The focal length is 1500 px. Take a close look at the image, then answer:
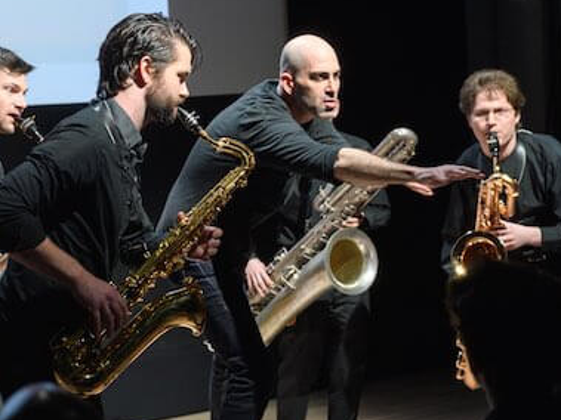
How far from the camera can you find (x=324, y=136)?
524 cm

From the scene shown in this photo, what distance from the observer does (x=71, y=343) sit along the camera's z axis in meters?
3.63

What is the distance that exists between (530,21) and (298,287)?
3.59 meters

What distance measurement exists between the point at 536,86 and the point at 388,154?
10.00ft

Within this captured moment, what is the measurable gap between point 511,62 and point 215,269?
444 cm

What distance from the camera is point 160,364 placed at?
7039 millimetres

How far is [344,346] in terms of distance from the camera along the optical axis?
553 cm

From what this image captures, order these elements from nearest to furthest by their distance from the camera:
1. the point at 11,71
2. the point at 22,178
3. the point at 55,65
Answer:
the point at 22,178
the point at 11,71
the point at 55,65

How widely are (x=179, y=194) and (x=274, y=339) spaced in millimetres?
1045

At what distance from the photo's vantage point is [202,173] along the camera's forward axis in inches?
186

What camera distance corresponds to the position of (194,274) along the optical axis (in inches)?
174

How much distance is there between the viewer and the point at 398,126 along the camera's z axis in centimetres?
794

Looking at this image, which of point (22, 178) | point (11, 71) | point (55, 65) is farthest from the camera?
point (55, 65)

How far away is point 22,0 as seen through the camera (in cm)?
617

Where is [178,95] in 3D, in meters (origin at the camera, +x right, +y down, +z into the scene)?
(-0.26, -0.29, 3.79)

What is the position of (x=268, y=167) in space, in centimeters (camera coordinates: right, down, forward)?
(-4, -14, 486)

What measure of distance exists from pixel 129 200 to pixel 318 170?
90 centimetres

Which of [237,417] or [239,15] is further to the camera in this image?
[239,15]

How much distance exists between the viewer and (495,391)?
7.05ft

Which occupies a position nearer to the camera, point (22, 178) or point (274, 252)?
point (22, 178)

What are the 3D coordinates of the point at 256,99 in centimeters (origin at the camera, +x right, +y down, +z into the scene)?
(-7, -35, 475)

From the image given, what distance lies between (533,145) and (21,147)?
2524mm
